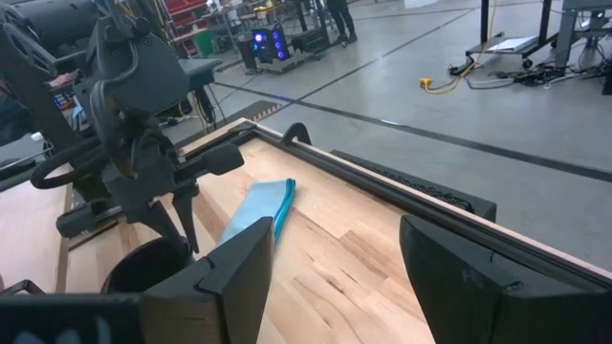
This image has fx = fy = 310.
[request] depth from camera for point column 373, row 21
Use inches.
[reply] around 213.8 inches
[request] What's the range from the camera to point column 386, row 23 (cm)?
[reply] around 520.0 centimetres
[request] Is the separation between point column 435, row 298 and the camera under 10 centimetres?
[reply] yes
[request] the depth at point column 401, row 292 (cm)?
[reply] around 33.5 centimetres
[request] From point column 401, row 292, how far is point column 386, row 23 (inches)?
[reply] around 224.1 inches
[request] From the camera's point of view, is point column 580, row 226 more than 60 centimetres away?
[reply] yes
